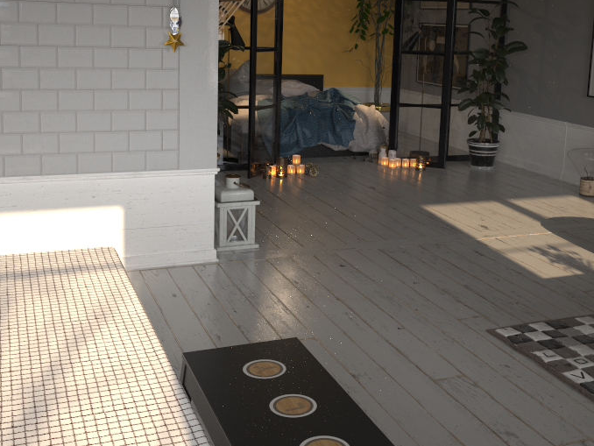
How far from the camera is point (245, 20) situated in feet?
24.4

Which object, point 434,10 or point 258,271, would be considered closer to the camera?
point 258,271

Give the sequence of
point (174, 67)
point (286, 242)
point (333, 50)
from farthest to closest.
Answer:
point (333, 50), point (286, 242), point (174, 67)

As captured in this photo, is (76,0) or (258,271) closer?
(76,0)

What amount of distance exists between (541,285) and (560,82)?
147 inches

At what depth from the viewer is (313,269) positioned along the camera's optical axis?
4831 mm

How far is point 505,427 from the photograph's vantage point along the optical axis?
303 centimetres

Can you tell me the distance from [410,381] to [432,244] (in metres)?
2.12

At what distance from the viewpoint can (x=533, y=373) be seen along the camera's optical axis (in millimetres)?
3474

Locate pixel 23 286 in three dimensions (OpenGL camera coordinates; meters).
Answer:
(-0.73, -0.16, -2.15)

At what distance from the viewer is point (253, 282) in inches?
180

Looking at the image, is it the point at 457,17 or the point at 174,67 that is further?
the point at 457,17

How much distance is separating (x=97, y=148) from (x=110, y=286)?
8.21 ft

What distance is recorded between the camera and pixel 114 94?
175 inches

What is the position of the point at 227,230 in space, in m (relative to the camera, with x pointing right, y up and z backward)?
(-0.46, -0.05, -5.18)

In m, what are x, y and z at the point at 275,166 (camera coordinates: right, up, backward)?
(-0.21, 0.55, -7.54)

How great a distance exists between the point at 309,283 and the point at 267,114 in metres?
3.31

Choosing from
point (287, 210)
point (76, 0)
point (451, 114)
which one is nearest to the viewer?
point (76, 0)

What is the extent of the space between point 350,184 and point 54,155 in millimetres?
3400

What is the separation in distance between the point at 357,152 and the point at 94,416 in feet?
24.4

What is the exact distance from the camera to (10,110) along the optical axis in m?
4.29

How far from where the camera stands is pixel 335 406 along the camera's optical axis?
2219mm

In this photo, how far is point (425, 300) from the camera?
434cm
